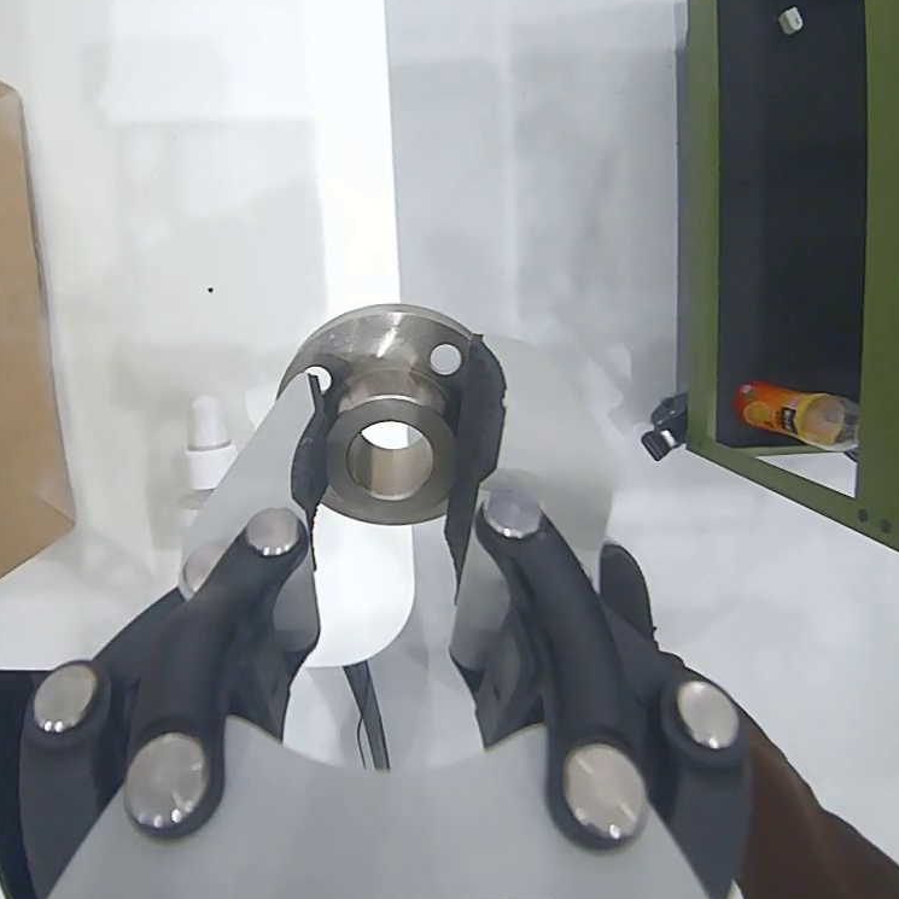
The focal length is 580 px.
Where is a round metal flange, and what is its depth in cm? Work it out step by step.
Position in the image: (391, 363)
Endpoints: (358, 519), (381, 305)
Size in the image = sqrt((381 - 358)**2 + (519 - 305)**2) = 215 px
Actual size ~ 4.9 cm
Distance from the camera = focal length * actual size / size in the image = 580 * 4.9 / 215 = 13.2 cm
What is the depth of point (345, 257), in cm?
29.6
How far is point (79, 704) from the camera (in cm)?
6.7
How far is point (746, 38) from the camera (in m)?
0.71
